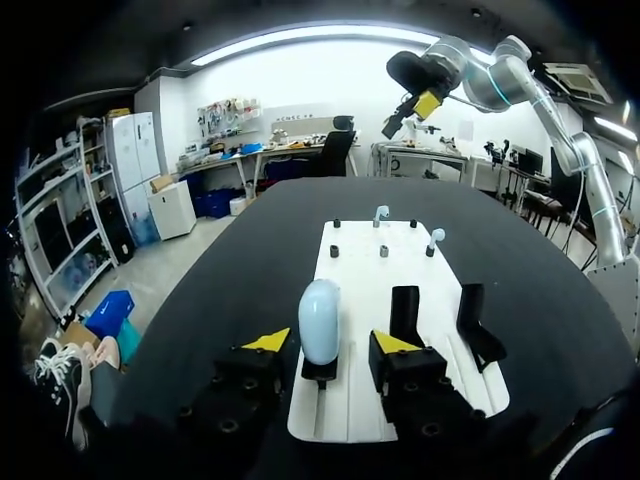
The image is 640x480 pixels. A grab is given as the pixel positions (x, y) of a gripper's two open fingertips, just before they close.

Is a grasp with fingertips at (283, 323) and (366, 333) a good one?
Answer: Yes

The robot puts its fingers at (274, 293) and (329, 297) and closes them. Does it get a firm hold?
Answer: No

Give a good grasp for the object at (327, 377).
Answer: [[289, 332], [357, 336]]

